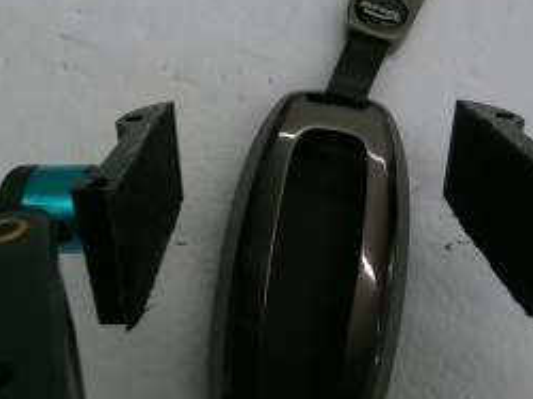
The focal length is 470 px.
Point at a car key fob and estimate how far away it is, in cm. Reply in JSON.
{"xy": [316, 240], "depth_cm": 10.0}
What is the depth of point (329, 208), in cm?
10.4
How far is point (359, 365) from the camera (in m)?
0.09
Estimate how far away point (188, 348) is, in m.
0.10
